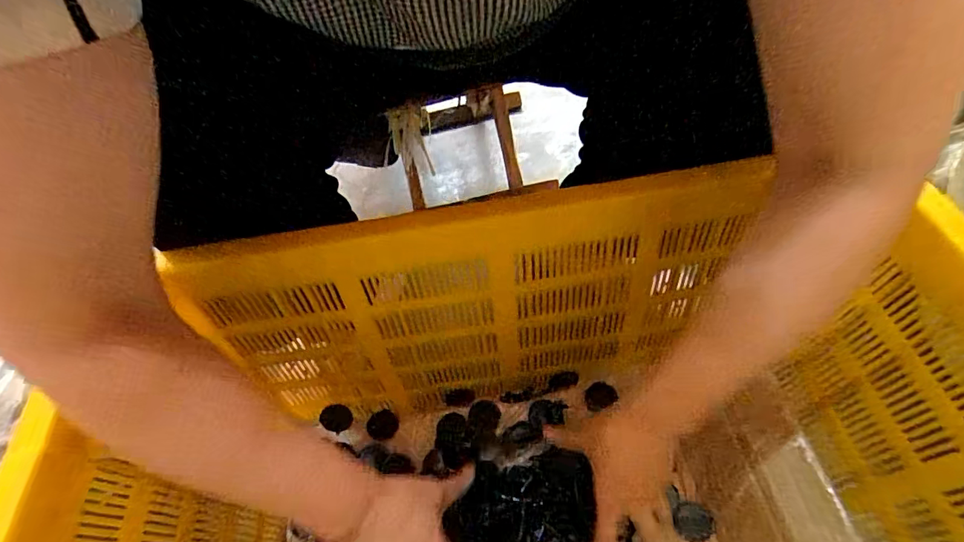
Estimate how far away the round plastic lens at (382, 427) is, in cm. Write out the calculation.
Endpoints: (365, 425), (399, 425)
Physical size ~ 3.8 cm
Size in the image = 399 - 365 = 34 px
Focal length ~ 470 px
Depth = focal length * physical size / size in the image = 470 * 3.8 / 34 = 52.5 cm
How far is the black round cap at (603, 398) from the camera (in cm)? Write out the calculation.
Endpoints: (583, 396), (618, 396)
Physical size ~ 4.0 cm
Size in the image = 618 - 583 = 35 px
Depth = focal length * physical size / size in the image = 470 * 4.0 / 35 = 53.7 cm
